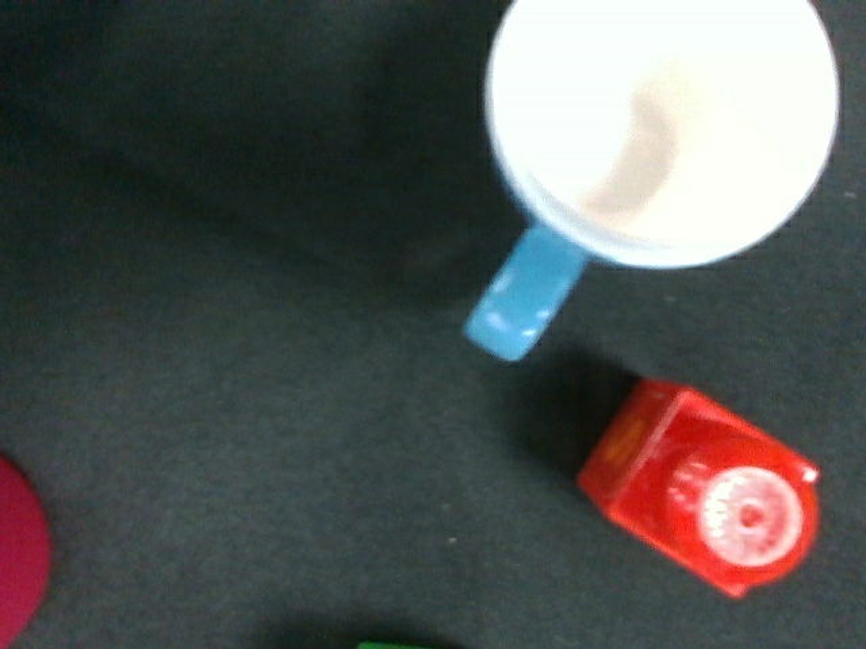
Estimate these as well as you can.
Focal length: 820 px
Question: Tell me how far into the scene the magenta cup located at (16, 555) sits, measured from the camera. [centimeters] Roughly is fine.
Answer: 19

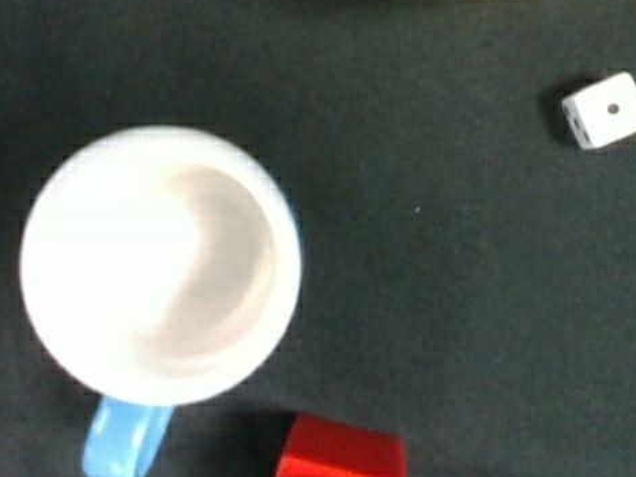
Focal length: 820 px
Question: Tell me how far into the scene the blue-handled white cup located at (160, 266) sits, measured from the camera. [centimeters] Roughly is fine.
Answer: 23

